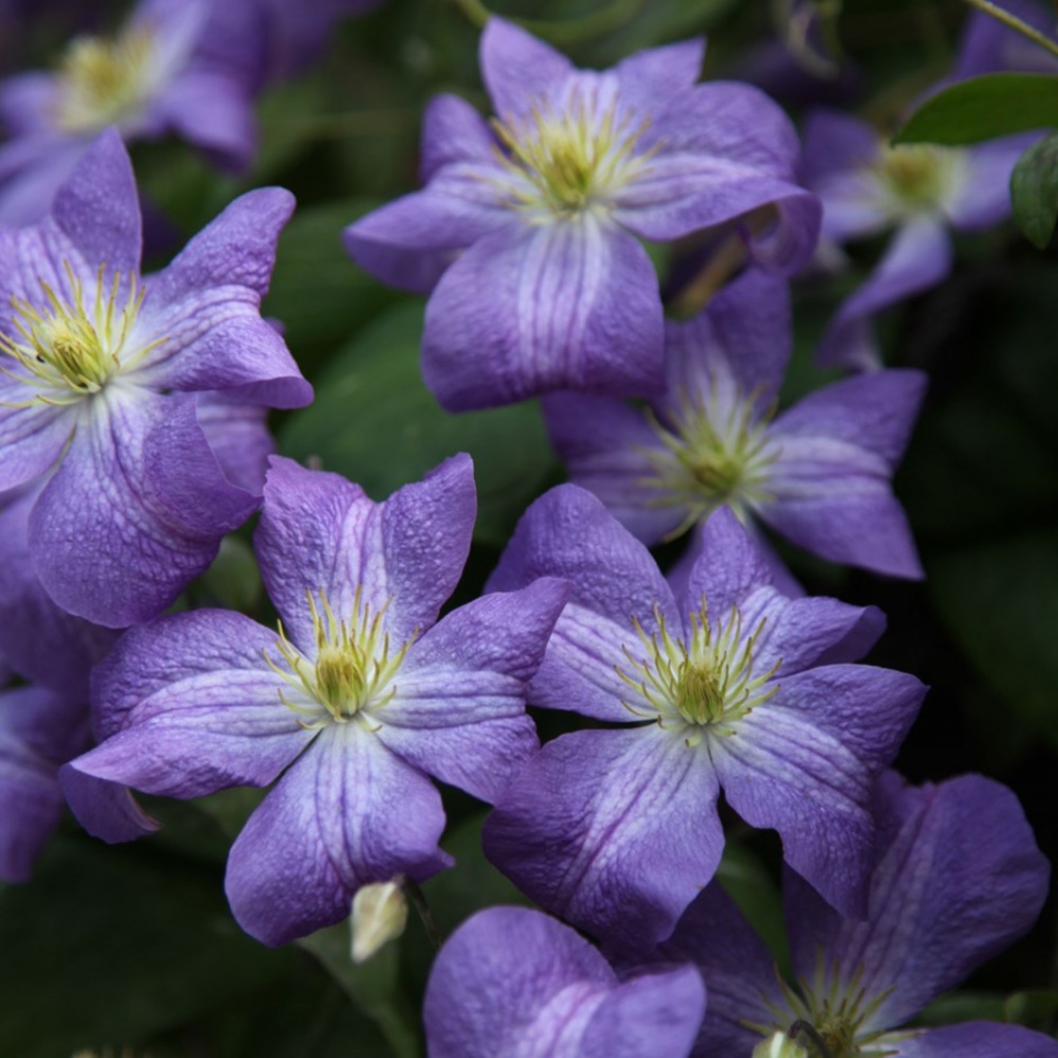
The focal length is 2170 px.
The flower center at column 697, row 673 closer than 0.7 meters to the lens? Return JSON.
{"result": true}
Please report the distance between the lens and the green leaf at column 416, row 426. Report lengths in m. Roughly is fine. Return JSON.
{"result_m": 0.48}
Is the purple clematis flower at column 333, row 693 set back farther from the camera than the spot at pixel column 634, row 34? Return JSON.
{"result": false}
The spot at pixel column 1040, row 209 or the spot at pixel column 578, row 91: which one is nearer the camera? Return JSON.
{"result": "spot at pixel column 1040, row 209"}
